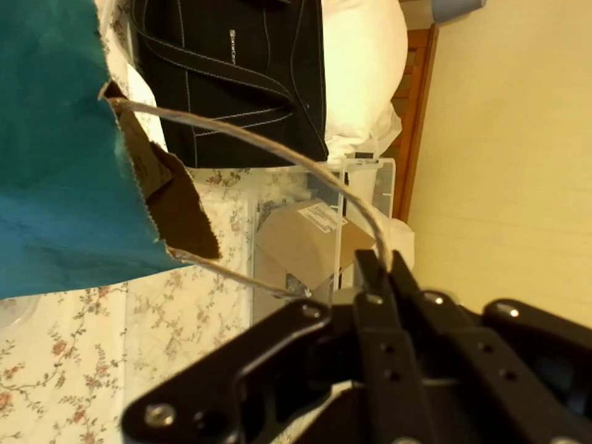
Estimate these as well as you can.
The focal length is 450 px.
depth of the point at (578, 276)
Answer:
5.0 feet
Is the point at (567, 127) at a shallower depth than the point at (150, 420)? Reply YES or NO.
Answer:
NO
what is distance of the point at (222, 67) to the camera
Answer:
2.7 feet
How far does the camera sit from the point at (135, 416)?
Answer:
0.3 feet
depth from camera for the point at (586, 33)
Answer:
5.7 feet
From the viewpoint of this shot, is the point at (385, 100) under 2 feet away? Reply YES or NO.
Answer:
NO
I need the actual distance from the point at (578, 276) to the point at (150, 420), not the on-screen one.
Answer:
5.8 feet
